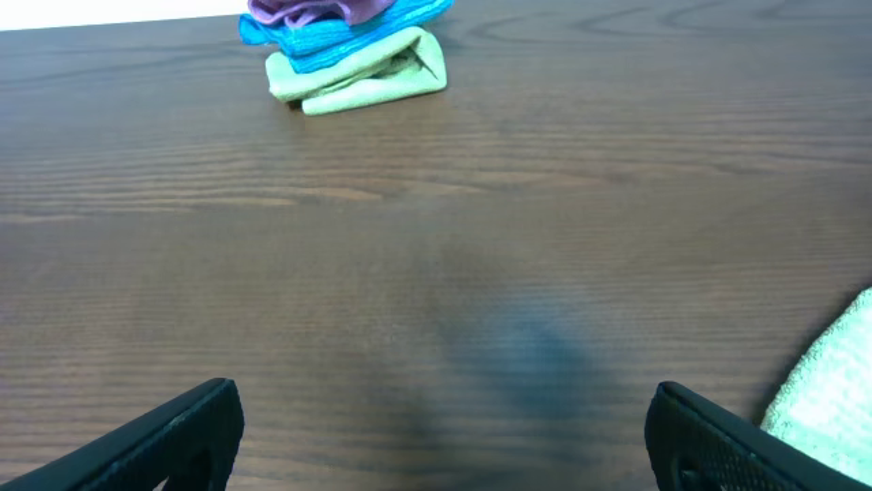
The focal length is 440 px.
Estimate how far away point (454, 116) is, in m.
0.38
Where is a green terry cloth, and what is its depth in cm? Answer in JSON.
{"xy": [395, 70], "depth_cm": 39.1}
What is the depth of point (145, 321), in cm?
26.0
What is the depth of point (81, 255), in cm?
29.7
